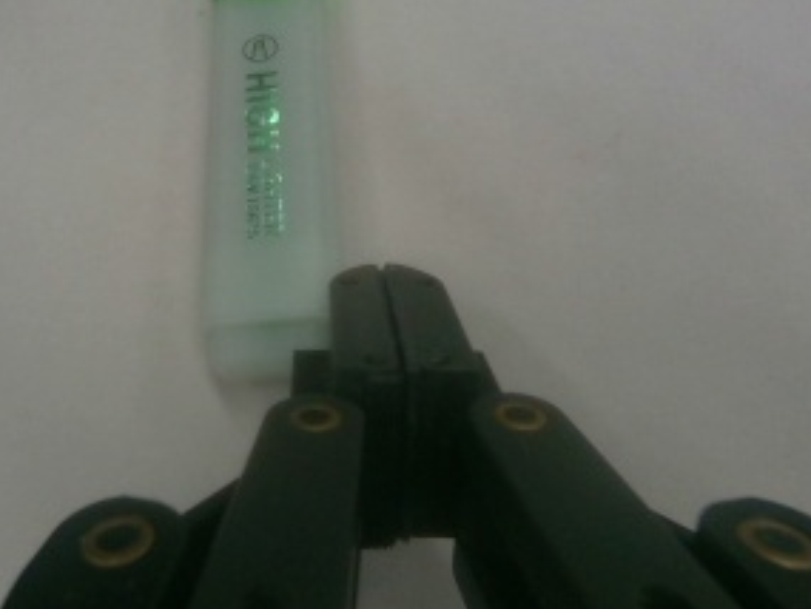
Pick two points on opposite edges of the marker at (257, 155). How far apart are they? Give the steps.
Actual size ≈ 2.6 cm
Edges: (208, 154), (330, 158)
Size in the image = √((330 - 208)² + (158 - 154)²) = 122 px
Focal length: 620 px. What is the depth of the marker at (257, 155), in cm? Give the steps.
Depth = focal length · actual size / size in the image = 620 · 2.6 / 122 = 13.2 cm
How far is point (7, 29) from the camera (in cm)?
15.5
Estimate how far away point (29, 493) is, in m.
0.114
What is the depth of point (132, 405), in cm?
11.8
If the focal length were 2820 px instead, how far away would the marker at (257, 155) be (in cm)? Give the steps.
Depth = focal length · actual size / size in the image = 2820 · 2.6 / 122 = 60.1 cm
